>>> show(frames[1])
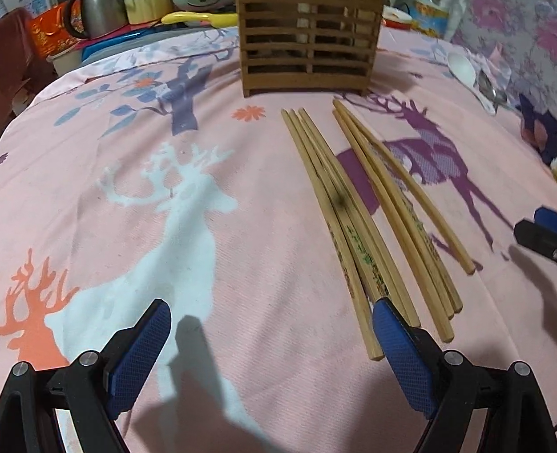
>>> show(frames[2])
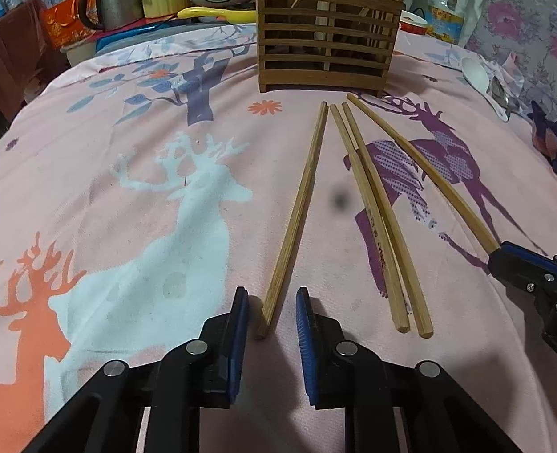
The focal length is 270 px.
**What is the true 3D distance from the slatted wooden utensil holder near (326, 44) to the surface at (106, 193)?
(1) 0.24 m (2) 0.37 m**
1

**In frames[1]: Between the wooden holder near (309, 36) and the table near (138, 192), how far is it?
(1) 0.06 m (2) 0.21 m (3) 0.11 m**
2

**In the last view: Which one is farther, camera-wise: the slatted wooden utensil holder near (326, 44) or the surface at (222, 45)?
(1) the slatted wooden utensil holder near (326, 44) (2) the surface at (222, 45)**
2

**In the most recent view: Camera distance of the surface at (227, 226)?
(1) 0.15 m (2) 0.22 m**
1

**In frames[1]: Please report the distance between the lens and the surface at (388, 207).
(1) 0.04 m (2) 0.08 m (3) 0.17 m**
3

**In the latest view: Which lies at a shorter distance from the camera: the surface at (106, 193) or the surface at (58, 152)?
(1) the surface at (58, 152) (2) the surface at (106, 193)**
2

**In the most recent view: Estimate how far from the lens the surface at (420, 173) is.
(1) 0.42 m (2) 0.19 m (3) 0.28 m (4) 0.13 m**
2

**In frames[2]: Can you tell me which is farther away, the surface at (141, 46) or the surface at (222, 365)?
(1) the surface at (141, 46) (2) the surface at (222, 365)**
1

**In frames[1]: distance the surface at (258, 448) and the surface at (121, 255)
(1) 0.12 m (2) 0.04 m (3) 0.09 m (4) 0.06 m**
1

